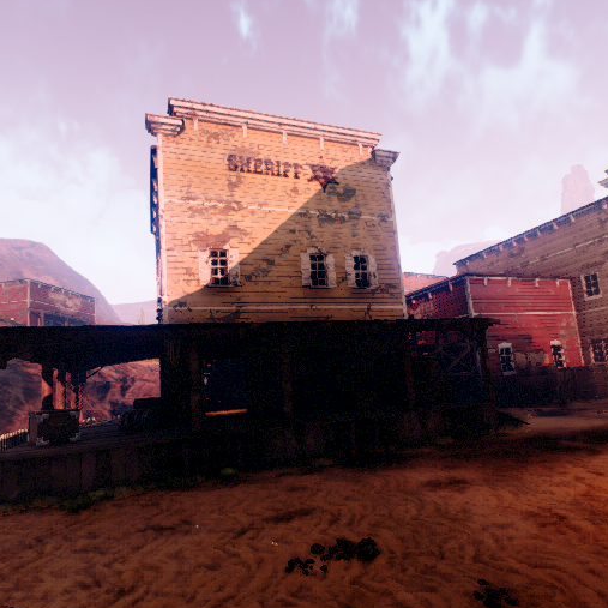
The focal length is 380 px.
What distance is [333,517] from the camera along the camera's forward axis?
574 centimetres

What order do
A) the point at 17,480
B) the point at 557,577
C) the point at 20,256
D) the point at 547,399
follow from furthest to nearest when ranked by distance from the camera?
the point at 20,256 > the point at 547,399 > the point at 17,480 > the point at 557,577

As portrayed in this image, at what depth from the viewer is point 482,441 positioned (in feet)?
36.2

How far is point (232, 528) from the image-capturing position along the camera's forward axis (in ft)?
18.1

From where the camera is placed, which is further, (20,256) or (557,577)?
(20,256)

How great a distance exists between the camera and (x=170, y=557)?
4.66m

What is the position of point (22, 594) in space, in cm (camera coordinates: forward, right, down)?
(390, -314, 323)

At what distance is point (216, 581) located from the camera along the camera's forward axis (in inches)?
154

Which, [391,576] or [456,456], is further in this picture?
[456,456]

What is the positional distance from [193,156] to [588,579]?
51.1 feet

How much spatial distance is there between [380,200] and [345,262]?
3604mm

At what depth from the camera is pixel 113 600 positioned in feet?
12.2

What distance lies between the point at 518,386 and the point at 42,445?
1958 cm

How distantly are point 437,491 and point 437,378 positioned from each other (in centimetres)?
824

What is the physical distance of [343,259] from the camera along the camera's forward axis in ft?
53.7

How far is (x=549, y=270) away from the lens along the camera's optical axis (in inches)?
1028

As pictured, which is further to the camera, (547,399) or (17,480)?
(547,399)

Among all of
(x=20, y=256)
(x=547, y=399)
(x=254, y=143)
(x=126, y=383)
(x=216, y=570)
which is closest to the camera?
(x=216, y=570)

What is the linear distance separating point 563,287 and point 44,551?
27.5m

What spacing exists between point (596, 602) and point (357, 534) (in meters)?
2.61

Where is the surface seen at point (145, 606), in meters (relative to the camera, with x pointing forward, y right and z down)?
(3.53, -1.58, 3.01)

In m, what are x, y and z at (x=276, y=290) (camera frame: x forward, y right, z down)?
(14.91, -1.10, -0.48)

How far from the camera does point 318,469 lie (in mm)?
8896
